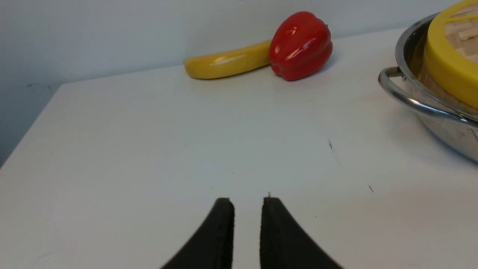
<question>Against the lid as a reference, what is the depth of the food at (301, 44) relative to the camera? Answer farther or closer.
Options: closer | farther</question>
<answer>farther</answer>
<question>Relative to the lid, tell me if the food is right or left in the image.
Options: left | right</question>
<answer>left</answer>
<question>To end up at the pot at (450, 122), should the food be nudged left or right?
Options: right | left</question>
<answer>right</answer>
